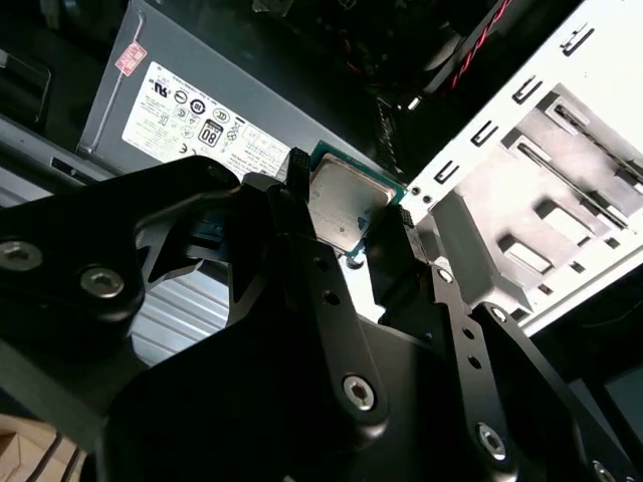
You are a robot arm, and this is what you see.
> Check whether the cpu @ (342, 196) lies at a greater depth than the power supply @ (200, 111). (yes/no)
no
> In the actual world, the spot at (316, 124) is how far from the cpu @ (342, 196)? Reply in plain English.
The distance from the spot at (316, 124) to the cpu @ (342, 196) is 2.1 in.
> The spot at (392, 95) — depth? Reply in plain English.
Relative to the camera, the spot at (392, 95) sits at a depth of 12.2 in.
> Can you estimate how far the power supply @ (200, 111) is from the spot at (230, 121)? Reply in plain English.
The spot at (230, 121) and the power supply @ (200, 111) are 0.6 in apart.
> Which sits closer to the camera, the spot at (230, 121) or the spot at (112, 322), in this frame? Reply in plain English.
For the spot at (230, 121) versus the spot at (112, 322), closer to the camera is the spot at (112, 322).
> At what distance from the camera does the spot at (316, 124) appear? Reply in plain English.
The camera is separated from the spot at (316, 124) by 7.2 in.
> Is the spot at (278, 416) nearer the camera than the spot at (215, 15) is? (yes/no)
yes
> Give me the direct distance from the spot at (278, 416) to the spot at (112, 322). Reply in plain English.
The distance of the spot at (278, 416) from the spot at (112, 322) is about 1.2 in.
